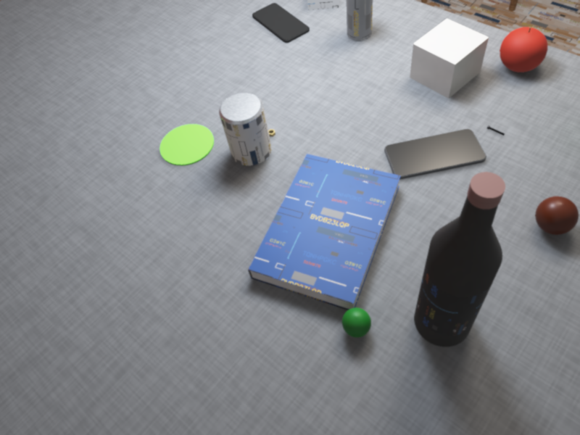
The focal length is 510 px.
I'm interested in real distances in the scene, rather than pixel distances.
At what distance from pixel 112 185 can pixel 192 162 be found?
0.149m

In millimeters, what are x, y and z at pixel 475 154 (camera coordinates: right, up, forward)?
(313, 105, 849)

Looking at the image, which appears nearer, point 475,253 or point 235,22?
point 475,253

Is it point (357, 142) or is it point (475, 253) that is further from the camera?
point (357, 142)

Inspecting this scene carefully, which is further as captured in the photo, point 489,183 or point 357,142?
point 357,142

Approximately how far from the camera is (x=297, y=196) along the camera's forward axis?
0.815 meters

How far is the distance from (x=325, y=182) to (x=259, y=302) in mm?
225

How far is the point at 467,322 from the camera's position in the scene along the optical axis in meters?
0.618

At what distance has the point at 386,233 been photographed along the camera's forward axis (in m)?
0.790

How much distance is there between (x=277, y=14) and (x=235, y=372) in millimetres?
813

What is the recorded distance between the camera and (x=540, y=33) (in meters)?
0.913

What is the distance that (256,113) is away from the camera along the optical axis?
81.8 cm

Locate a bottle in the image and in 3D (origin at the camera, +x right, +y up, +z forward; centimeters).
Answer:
(461, 266), at (17.6, -5.0, 51.9)

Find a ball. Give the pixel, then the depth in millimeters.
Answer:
(356, 322), 671 millimeters

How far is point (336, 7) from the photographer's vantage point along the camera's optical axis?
3.760 ft

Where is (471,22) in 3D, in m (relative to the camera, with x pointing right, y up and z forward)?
(0.383, 0.412, 1.066)

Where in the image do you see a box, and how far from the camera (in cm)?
[448,57], 89.1 cm

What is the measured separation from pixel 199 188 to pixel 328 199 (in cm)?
23.4

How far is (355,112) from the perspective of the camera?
3.114 ft

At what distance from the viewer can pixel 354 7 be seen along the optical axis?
1.005 metres
